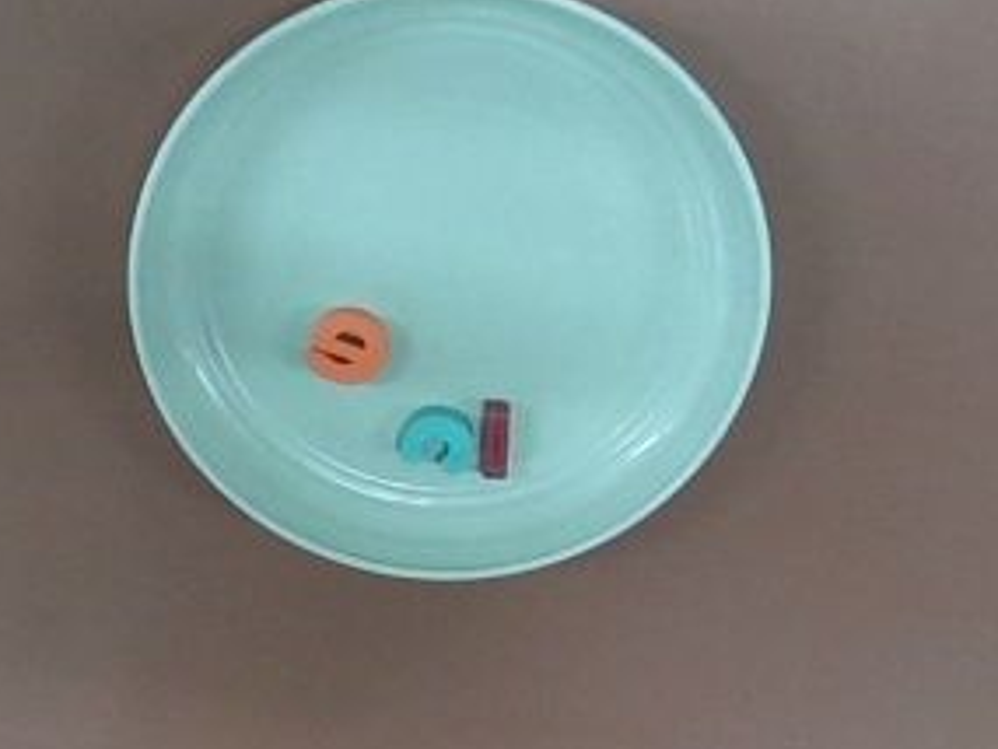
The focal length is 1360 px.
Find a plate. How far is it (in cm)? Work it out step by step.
Position in the image: (474, 162)
Endpoints: (131, 280), (768, 280)
Span in pixels = 768 - 131 = 637 px
True span ≈ 19.7 cm
Distance from the camera = focal length × true span / span in pixels = 1360 × 19.7 / 637 = 42.1 cm
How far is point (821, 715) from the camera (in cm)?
51.4
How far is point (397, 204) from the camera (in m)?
0.429
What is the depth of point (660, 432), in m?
0.449
